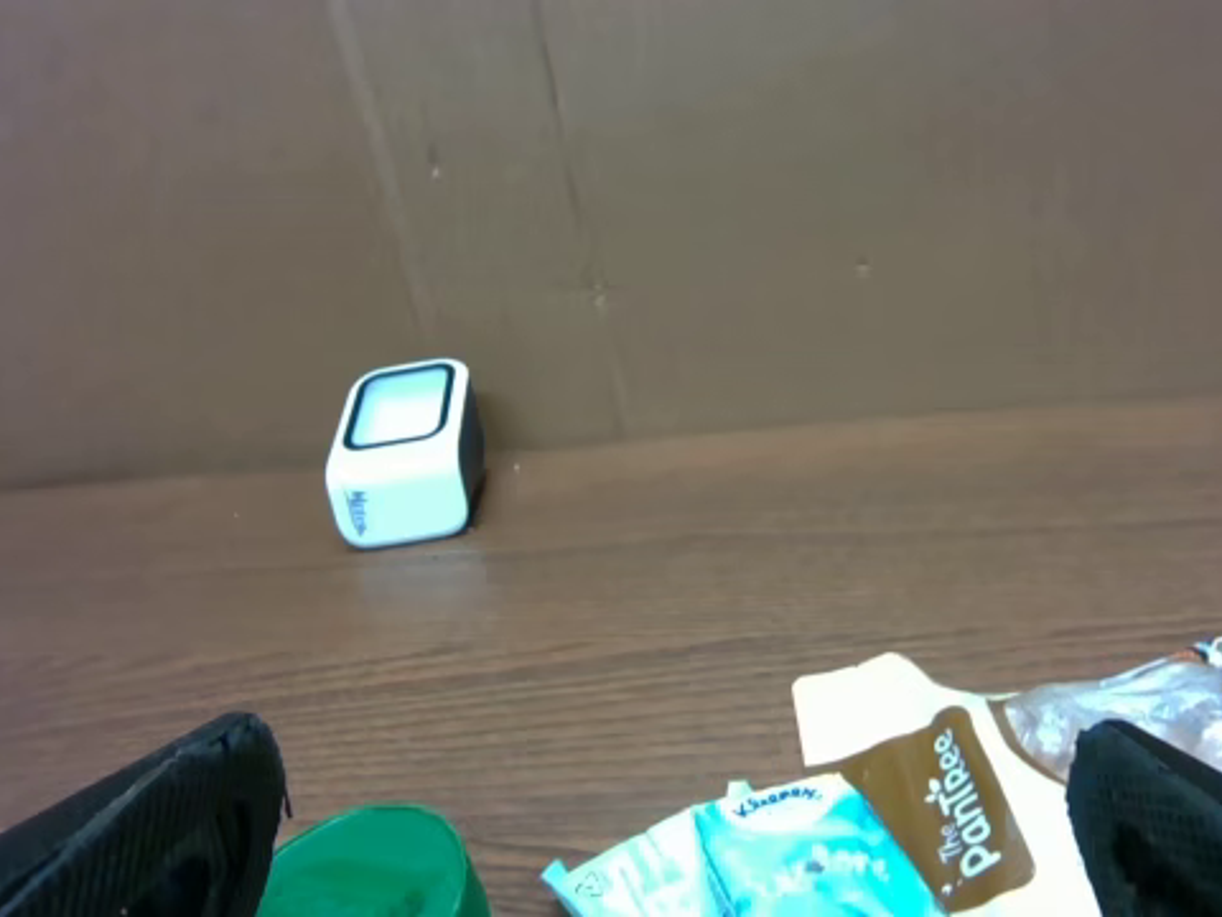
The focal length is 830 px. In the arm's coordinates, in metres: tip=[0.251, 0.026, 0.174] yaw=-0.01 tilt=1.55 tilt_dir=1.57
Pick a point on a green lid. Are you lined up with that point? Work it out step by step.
Green lid: pixel (380, 862)
Spot straight below the gripper: below the picture
Offset right in the picture ≈ -0.096 m
Offset up in the picture ≈ 0.076 m
Picture right, in the arm's axes = (cos(yaw), sin(yaw)) = (cos(-0.01), sin(-0.01)) = (1.000, -0.010)
Picture up, in the arm's axes = (-sin(yaw), cos(yaw)) = (0.010, 1.000)
Move = offset right × picture right + offset up × picture up = -0.096 × (1.000, -0.010) + 0.076 × (0.010, 1.000) = (-0.095, 0.077) m
New position = tip + move = (0.251, 0.026) + (-0.095, 0.077) = (0.156, 0.103) m
Distance to move = √((-0.095)² + 0.077²) = 0.122 m
Lined up (within 0.02 m)? 0.122 ≥ 0.02, so no
